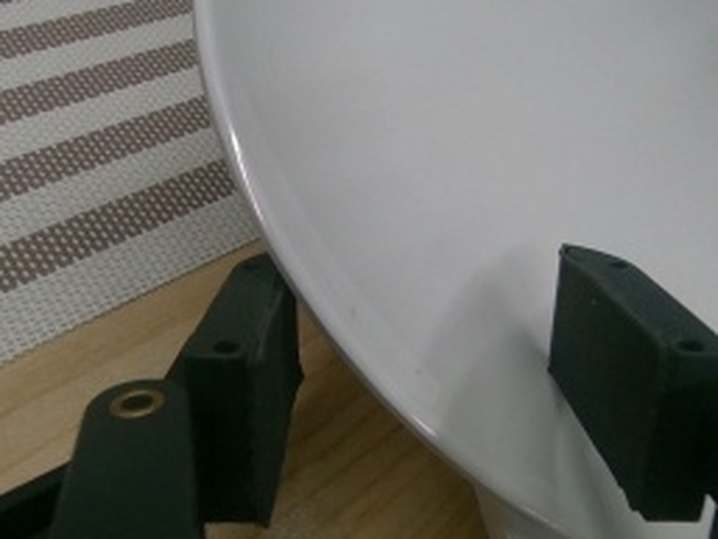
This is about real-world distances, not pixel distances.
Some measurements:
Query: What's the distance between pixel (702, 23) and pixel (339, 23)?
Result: It's about 13.4 cm.
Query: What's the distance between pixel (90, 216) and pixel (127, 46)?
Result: It's about 6.2 cm.
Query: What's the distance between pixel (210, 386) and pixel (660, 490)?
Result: It's about 5.4 cm.
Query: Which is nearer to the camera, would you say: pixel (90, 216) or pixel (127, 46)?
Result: Pixel (90, 216) sits closer.
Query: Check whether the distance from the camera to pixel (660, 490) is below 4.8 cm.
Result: No.
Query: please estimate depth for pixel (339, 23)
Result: Somewhere near 10.0 cm.
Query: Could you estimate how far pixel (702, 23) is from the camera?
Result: About 17.7 cm from the camera.
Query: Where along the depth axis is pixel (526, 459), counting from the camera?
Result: I'd estimate 8.5 cm.
